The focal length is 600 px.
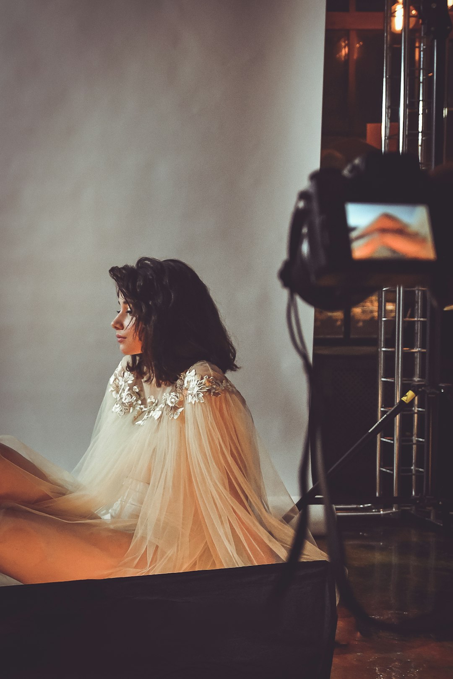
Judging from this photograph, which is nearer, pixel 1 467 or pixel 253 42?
pixel 1 467

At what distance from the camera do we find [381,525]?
128 inches

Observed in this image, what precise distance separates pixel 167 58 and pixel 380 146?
1339 mm

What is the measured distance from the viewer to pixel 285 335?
301 cm

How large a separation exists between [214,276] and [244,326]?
29 centimetres

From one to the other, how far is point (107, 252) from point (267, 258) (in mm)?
789

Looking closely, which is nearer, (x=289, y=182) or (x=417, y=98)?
(x=289, y=182)

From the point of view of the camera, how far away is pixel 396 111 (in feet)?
14.5

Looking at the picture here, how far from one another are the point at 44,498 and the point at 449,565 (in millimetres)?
1834

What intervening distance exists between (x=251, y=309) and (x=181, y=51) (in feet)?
4.29

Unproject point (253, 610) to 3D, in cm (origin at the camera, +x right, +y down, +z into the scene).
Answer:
(6, 64, 141)

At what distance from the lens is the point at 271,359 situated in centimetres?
298

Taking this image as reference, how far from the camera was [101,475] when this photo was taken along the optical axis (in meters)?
1.90

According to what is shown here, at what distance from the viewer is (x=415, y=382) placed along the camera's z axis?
121 inches

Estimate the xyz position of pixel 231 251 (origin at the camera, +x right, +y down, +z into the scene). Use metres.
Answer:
(0.03, -0.44, 2.96)

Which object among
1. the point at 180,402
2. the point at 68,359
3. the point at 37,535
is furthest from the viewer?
the point at 68,359

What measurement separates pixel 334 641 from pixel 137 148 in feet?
7.65

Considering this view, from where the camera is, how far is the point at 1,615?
1.31 m

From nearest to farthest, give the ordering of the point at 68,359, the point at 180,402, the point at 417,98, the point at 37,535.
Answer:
1. the point at 37,535
2. the point at 180,402
3. the point at 68,359
4. the point at 417,98

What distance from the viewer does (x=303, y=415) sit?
3008mm

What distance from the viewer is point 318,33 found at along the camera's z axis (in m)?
2.92

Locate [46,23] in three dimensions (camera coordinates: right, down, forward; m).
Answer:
(-0.86, -1.50, 2.83)

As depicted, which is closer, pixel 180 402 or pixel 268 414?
pixel 180 402
